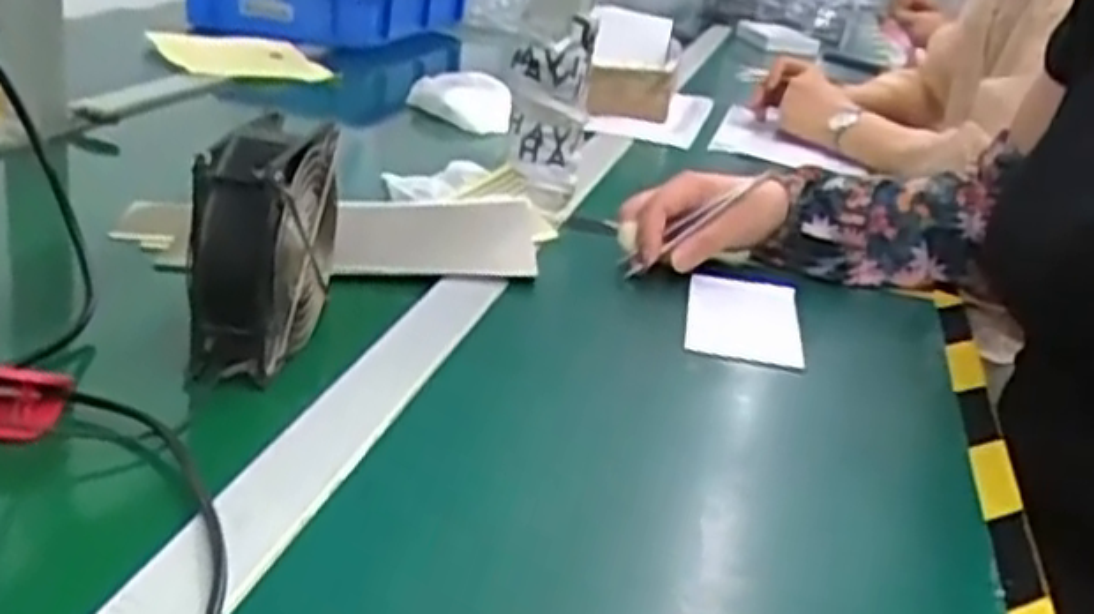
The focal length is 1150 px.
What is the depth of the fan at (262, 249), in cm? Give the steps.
Edges: (273, 112), (259, 385)
True size: about 14.5 cm
Size in pixels = sqrt((273 - 259)^2 + (385 - 112)^2) = 273 px
Distance from the camera = focal length * true size / size in pixels = 1150 * 14.5 / 273 = 61.1 cm
